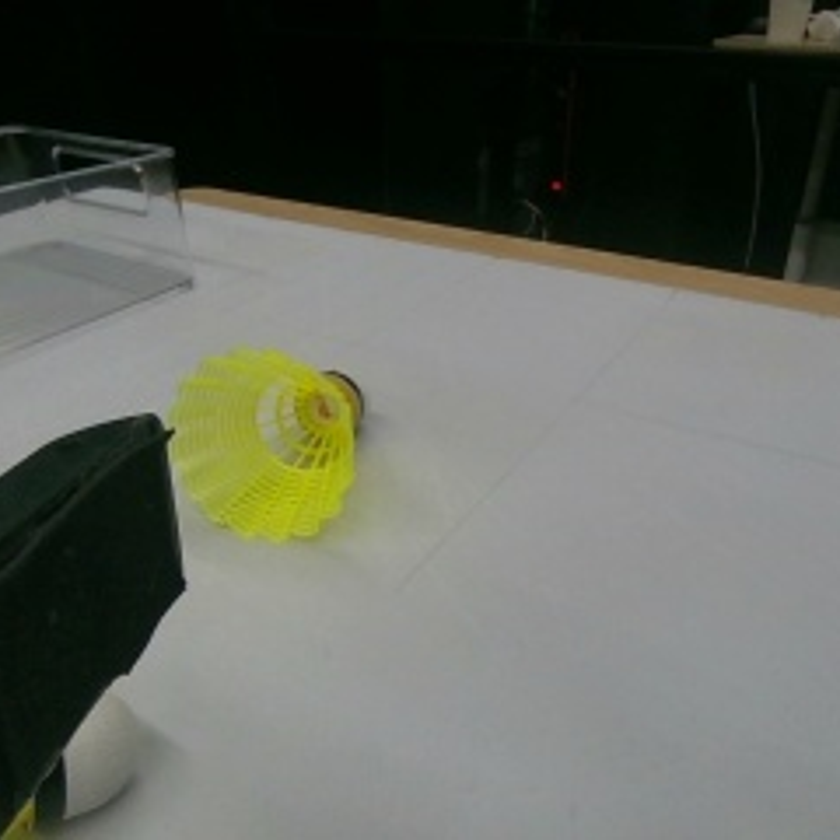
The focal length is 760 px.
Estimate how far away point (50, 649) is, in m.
0.063
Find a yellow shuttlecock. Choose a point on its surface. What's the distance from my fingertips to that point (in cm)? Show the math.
Where the fingertips would meet: at (545, 464), depth ≈ 11.2 cm
Yellow shuttlecock: at (267, 411), depth ≈ 25.6 cm
Forward = object depth - fingertip depth = 25.6 - 11.2 = 14.4 cm
Right of the fingertips ≈ -8.2 cm
Down from the fingertips ≈ -0.9 cm
Total distance = √(forward² + right² + down²) = √(14.4² + (-8.2)² + (-0.9)²) = 16.6 cm
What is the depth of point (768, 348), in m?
0.370
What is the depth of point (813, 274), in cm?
154.0
